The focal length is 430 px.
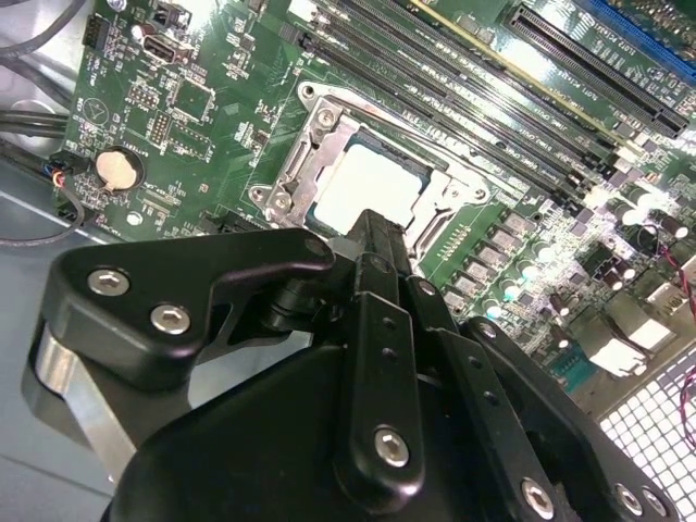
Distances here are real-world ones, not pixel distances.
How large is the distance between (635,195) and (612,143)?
30 mm

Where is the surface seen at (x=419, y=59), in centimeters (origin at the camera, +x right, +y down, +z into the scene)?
(3.1, -8.5, 18.3)

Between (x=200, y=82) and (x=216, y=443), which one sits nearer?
(x=216, y=443)

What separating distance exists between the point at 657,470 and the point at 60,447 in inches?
9.61

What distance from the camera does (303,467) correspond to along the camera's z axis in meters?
0.062

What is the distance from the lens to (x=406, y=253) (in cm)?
14.2

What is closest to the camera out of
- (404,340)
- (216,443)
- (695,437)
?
(216,443)

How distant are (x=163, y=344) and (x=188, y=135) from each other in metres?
0.166

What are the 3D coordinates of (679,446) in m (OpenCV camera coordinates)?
(0.147, 0.083, 0.188)

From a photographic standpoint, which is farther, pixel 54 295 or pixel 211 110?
pixel 211 110

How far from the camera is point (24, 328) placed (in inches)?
6.73

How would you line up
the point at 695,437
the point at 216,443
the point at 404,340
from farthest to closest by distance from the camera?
1. the point at 695,437
2. the point at 404,340
3. the point at 216,443

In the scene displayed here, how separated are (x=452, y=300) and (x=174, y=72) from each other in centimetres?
17.9

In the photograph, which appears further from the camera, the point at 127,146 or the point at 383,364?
the point at 127,146

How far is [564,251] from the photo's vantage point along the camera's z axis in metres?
0.223

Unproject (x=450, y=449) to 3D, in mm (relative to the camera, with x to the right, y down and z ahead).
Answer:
(19, 34, 77)

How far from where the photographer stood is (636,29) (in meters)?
0.166

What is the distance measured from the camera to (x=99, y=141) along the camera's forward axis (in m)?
0.212

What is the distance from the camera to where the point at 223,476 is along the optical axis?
0.181ft

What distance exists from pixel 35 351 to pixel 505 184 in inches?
7.67

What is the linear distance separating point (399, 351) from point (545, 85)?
0.157 meters

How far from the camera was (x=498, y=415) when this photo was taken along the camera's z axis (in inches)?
3.14

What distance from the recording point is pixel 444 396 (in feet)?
0.293
